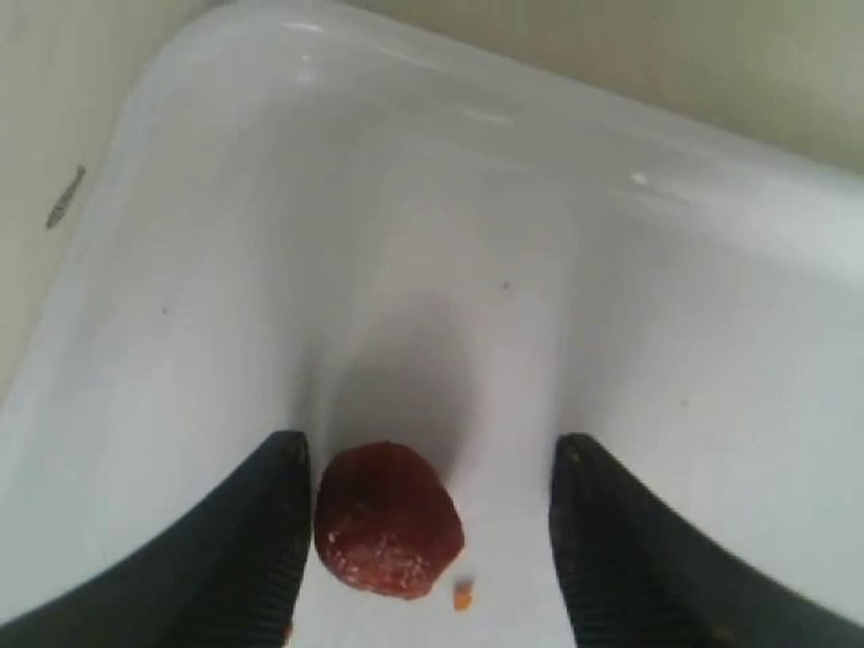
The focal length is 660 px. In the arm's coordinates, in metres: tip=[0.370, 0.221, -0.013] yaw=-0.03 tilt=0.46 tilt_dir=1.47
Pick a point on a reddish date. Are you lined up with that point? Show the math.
Reddish date: at (388, 525)
Spot straight below the gripper: (426, 474)
Error right in the picture ≈ -0.007 m
Error up in the picture ≈ -0.006 m
Picture right, in the arm's axes = (cos(yaw), sin(yaw)) = (cos(-0.03), sin(-0.03)) = (1.000, -0.030)
Picture up, in the arm's axes = (-sin(yaw), cos(yaw)) = (0.030, 1.000)
Move = error right * picture right + error up * picture up = -0.007 * (1.000, -0.030) + (-0.006) * (0.030, 1.000) = (-0.007, -0.006) m
Goal = tip + move = (0.370, 0.221) + (-0.007, -0.006) = (0.363, 0.215) m
Distance to move = sqrt((-0.007)^2 + (-0.006)^2) = 0.009 m
Lined up (within 0.02 m)? 0.009 < 0.02, so yes
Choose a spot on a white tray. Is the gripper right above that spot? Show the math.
White tray: at (365, 228)
Spot straight below the gripper: (426, 474)
Error right in the picture ≈ -0.013 m
Error up in the picture ≈ 0.048 m
Picture right, in the arm's axes = (cos(yaw), sin(yaw)) = (cos(-0.03), sin(-0.03)) = (1.000, -0.030)
Picture up, in the arm's axes = (-sin(yaw), cos(yaw)) = (0.030, 1.000)
Move = error right * picture right + error up * picture up = -0.013 * (1.000, -0.030) + 0.048 * (0.030, 1.000) = (-0.012, 0.048) m
Goal = tip + move = (0.370, 0.221) + (-0.012, 0.048) = (0.358, 0.269) m
Distance to move = sqrt((-0.012)^2 + 0.048^2) = 0.049 m
Lined up (within 0.02 m)? 0.049 >= 0.02, so no
